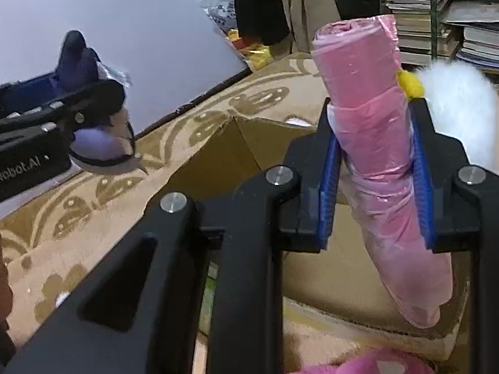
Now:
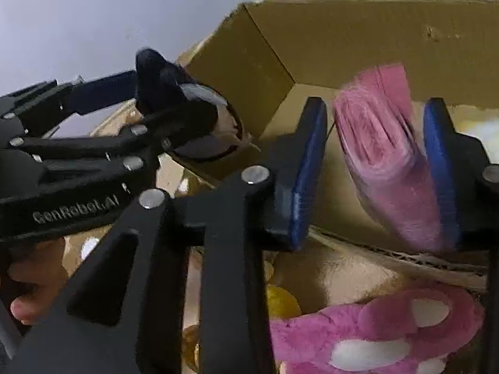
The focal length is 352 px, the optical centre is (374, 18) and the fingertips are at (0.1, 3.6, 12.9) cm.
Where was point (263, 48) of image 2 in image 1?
[248, 157]
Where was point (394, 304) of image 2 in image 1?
[364, 363]
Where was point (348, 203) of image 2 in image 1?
[322, 277]
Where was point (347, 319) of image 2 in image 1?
out of view
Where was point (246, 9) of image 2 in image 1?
[236, 123]
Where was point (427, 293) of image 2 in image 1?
[387, 356]
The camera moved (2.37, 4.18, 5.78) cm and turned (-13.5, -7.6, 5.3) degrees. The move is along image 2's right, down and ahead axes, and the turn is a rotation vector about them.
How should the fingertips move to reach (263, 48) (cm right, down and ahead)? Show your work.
Match in image 1: (248, 157)
Lens distortion: too large to triangulate
Estimated depth ≈ 31.0 cm
Right of the camera ≈ -10.1 cm
Down from the camera ≈ 2.8 cm
Offset = (right, down, depth) − fingertips = (-10.1, 2.8, 31.0) − (0.1, 3.6, 12.9) = (-10.2, -0.8, 18.1) cm
Between the fingers? no
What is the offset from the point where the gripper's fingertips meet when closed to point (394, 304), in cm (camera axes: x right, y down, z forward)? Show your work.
Match in image 1: (364, 363)
Lens distortion: too large to triangulate
Estimated depth ≈ 12.5 cm
Right of the camera ≈ 1.0 cm
Down from the camera ≈ 13.5 cm
Offset = (right, down, depth) − fingertips = (1.0, 13.5, 12.5) − (0.1, 3.6, 12.9) = (0.9, 9.9, -0.4) cm
Between the fingers? no
